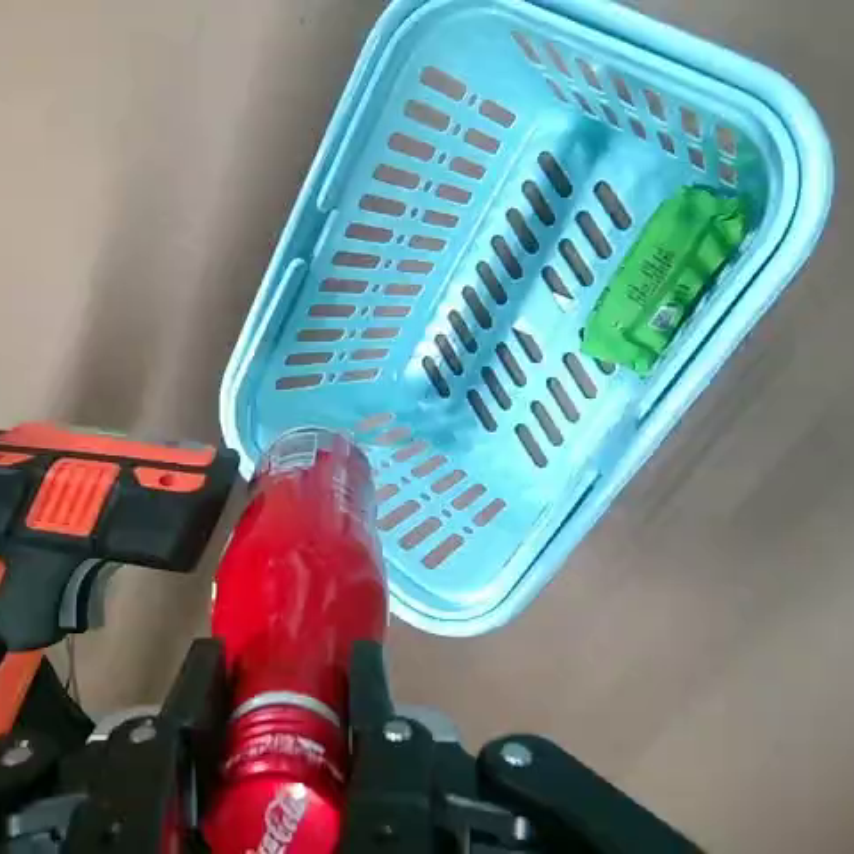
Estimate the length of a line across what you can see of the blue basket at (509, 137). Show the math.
Physical size: about 23.3 cm
Opposite edges: (326, 135), (679, 417)
Apparent size = sqrt((679 - 326)^2 + (417 - 135)^2) = 452 px
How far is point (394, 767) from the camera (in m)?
0.097
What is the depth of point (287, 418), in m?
0.487
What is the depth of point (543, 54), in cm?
36.1
